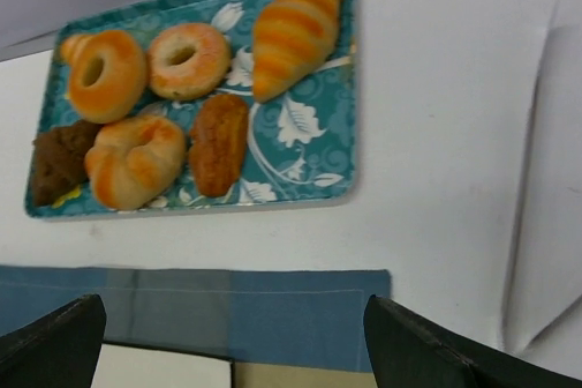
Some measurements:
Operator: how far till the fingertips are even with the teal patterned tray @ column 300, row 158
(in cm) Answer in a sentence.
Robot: Ignoring sideways offset, the teal patterned tray @ column 300, row 158 is ahead of the fingertips along the gripper's axis by 25.2 cm.
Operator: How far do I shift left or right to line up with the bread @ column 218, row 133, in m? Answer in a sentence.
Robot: The horizontal offset in the image from the tool tip to the bread @ column 218, row 133 is 0.014 m left.
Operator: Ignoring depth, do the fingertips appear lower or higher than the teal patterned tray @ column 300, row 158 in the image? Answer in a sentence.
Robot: In the image, the fingertips appear lower than the teal patterned tray @ column 300, row 158.
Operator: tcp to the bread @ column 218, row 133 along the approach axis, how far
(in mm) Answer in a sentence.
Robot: The bread @ column 218, row 133 lies ahead of the gripper tips, along the gripper axis, by 275 mm.
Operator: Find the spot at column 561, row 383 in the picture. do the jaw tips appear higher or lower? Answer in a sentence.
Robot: In the picture, the jaw tips appear higher than the spot at column 561, row 383.
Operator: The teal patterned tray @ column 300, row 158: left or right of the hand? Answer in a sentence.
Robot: To grasp the teal patterned tray @ column 300, row 158, the jaws have to slide right.
